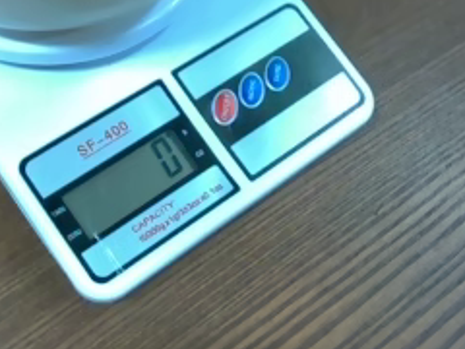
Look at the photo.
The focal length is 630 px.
the display - width: 2 centimetres
depth of the display: 24 centimetres
length of the display: 5 centimetres
range the scale at (x=148, y=119) to the display at (x=123, y=189): 3 centimetres
